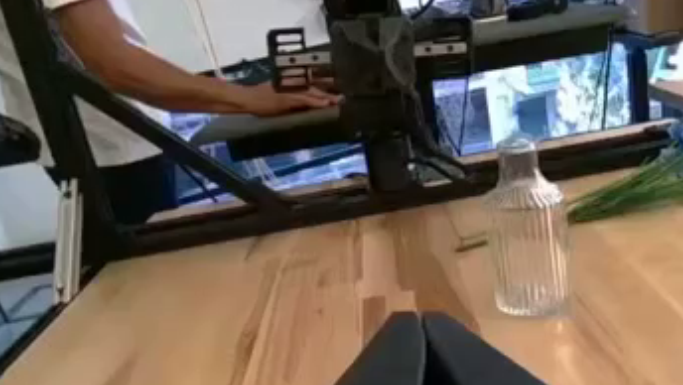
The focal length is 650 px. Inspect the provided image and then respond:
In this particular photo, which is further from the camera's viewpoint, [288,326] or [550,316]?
[288,326]

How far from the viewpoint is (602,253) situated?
550mm

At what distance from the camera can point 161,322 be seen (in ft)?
1.952

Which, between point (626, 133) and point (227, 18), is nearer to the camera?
point (626, 133)

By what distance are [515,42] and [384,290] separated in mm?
672

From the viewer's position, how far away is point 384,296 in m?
0.555

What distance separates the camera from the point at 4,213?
3773 mm

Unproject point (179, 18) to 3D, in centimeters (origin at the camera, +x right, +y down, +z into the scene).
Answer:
(-79.2, -85.0, 323.6)

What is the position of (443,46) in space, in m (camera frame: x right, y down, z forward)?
(0.095, -0.134, 0.599)

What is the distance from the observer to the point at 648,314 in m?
0.441

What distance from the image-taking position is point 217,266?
27.96 inches

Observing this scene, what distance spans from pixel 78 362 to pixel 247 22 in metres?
2.919

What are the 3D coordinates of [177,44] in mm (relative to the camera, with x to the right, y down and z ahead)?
(-810, -732, 3267)

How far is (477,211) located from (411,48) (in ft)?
0.732

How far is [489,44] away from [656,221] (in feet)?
1.859

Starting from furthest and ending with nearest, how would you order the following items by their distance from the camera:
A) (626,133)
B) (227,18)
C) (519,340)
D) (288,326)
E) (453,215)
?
(227,18)
(626,133)
(453,215)
(288,326)
(519,340)

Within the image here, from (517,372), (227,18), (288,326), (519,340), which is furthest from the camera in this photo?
(227,18)

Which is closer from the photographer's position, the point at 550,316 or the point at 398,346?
the point at 398,346

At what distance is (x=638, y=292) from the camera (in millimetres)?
471

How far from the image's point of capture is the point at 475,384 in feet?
0.246

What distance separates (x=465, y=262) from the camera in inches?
23.01

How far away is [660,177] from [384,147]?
29.3 centimetres

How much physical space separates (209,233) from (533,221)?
1.542ft
